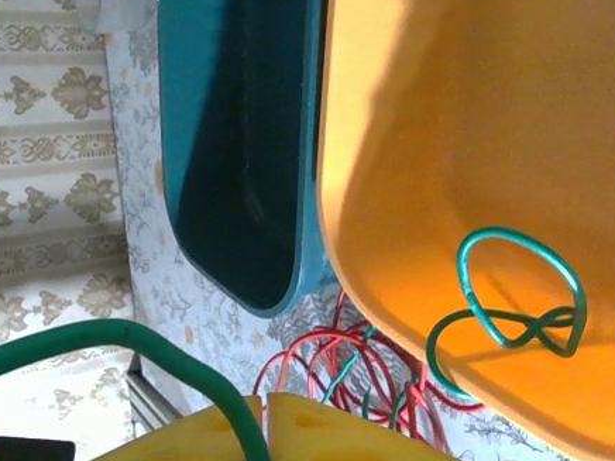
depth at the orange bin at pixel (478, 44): 232 millimetres
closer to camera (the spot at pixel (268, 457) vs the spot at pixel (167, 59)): the spot at pixel (268, 457)
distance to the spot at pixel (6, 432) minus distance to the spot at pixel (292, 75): 362 millimetres
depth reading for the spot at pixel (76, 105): 704 millimetres
